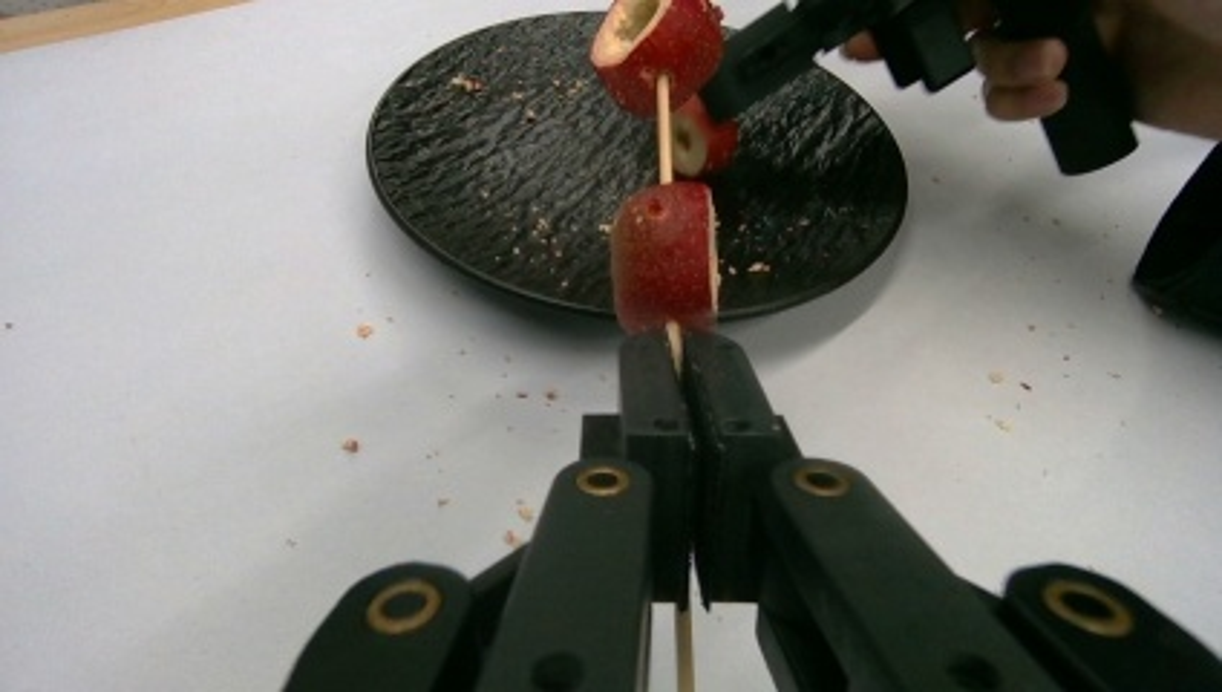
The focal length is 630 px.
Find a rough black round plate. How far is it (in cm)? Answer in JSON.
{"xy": [511, 157], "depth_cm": 24.9}
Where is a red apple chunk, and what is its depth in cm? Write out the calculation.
Pixel: (664, 240)
Edges: (661, 186), (666, 324)
Apparent size = sqrt((666 - 661)**2 + (324 - 186)**2) = 138 px
Physical size ~ 2.3 cm
Depth = focal length * physical size / apparent size = 630 * 2.3 / 138 = 10.5 cm
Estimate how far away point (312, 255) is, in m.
0.22
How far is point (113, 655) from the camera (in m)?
0.14
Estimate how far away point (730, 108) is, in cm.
21.8
